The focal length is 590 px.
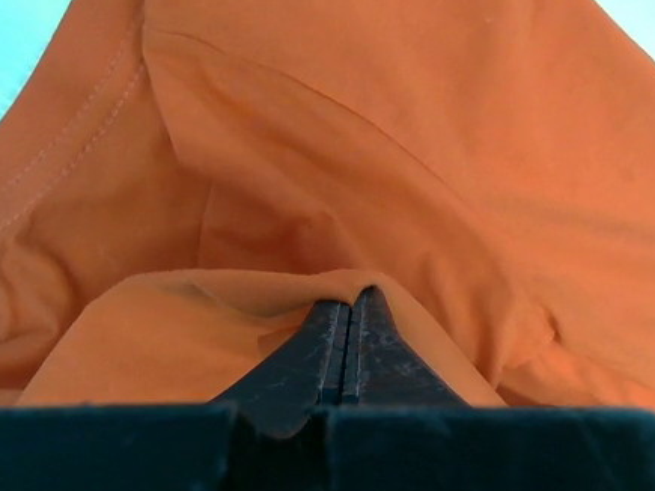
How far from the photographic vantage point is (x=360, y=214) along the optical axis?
231mm

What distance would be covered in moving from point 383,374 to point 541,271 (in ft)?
0.606

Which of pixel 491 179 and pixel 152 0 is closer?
pixel 152 0

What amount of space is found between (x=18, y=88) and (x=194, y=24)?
62 mm

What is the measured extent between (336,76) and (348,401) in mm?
151

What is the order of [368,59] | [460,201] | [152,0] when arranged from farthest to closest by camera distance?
1. [460,201]
2. [368,59]
3. [152,0]

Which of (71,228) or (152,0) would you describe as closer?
(152,0)

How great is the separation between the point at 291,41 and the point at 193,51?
1.28 inches

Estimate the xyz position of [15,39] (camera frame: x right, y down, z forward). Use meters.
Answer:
(-0.099, -0.066, 0.194)

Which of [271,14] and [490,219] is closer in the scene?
[271,14]

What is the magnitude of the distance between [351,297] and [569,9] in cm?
15.8

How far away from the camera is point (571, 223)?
9.87 inches

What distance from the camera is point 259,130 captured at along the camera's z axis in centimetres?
21.0

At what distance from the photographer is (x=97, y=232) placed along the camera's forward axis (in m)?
0.217

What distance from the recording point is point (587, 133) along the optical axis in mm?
239

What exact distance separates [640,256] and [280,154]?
0.576ft

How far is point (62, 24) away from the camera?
192 millimetres

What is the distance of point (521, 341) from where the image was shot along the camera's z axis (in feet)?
0.859

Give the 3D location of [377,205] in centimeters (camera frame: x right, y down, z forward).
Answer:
(2.0, -1.6, 23.0)

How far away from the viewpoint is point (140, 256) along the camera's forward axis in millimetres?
224

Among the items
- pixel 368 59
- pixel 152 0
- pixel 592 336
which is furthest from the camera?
pixel 592 336

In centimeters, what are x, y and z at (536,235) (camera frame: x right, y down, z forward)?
(9.0, -0.4, 24.8)

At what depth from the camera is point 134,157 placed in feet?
0.678
